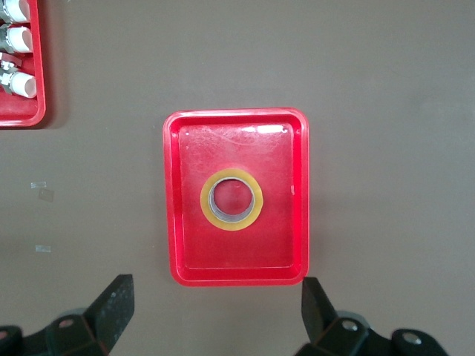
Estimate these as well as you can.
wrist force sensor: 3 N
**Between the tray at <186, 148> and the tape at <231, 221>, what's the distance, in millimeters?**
165 millimetres.

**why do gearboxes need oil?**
Oil reduces friction and wear between the gear teeth and helps carry heat away.

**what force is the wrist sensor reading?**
3 N

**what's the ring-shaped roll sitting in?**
The middle red tray

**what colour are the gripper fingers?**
The gripper fingers are black.

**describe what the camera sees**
A red tray holding a roll of yellow tape sits on a grey surface, with part of another red tray holding white-capped items at the top left and black gripper fingers at the bottom.

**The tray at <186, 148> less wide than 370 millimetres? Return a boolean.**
True

